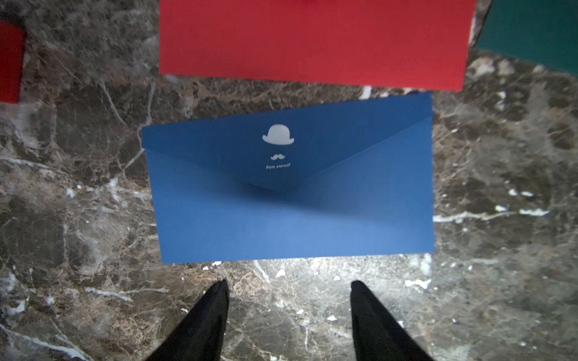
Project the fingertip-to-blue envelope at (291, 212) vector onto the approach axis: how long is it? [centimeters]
6.8cm
